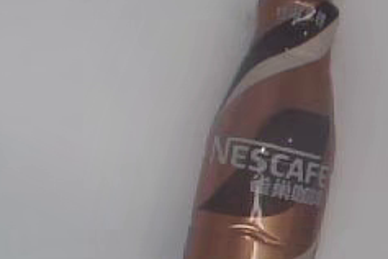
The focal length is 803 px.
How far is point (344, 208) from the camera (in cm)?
39.3
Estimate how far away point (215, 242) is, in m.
0.34
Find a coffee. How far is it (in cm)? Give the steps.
Location: (269, 155)
Edges: (217, 109), (333, 131)
Apparent size = sqrt((333 - 217)^2 + (131 - 109)^2) = 118 px
Actual size: about 5.1 cm
Distance = focal length * actual size / apparent size = 803 * 5.1 / 118 = 34.7 cm
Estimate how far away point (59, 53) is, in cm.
39.1
